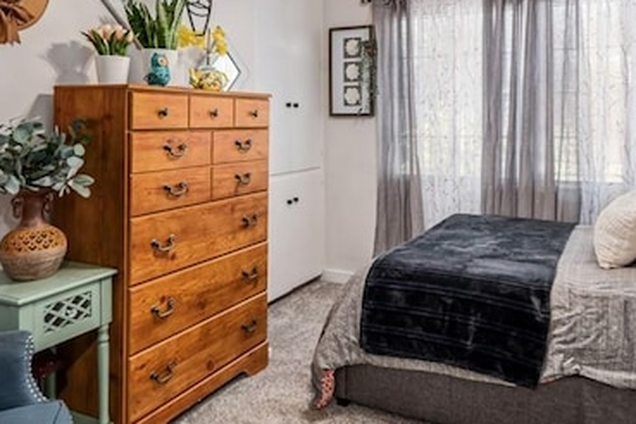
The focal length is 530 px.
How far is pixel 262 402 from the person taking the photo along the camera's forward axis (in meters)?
2.60

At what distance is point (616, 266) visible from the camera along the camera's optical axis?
2133 mm

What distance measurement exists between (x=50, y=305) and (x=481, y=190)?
261 centimetres

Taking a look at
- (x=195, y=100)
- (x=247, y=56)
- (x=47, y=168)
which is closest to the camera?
(x=47, y=168)

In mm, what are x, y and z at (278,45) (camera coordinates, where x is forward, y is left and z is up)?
(3693, 269, 1186)

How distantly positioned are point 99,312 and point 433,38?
2.74m

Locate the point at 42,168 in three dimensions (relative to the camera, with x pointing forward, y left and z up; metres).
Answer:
(1.98, 0.94, 0.17)

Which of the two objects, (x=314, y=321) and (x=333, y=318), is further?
(x=314, y=321)

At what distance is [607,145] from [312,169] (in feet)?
7.08

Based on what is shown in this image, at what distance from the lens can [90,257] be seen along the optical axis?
223cm

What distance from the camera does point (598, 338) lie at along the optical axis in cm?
187

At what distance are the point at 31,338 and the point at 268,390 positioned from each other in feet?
3.94

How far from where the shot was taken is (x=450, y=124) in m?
3.65

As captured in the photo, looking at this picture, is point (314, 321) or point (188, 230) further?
point (314, 321)

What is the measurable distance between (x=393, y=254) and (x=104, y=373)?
4.07 ft

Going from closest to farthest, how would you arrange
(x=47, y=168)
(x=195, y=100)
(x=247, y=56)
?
(x=47, y=168)
(x=195, y=100)
(x=247, y=56)

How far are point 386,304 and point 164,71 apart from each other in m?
1.37

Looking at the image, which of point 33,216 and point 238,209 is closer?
point 33,216

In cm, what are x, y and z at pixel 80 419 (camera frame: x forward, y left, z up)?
(226, 89, -78)

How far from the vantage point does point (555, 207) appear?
10.7 ft

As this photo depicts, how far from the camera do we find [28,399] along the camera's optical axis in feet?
5.62

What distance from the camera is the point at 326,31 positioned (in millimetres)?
4101

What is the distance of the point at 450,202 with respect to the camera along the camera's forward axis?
3.74 m
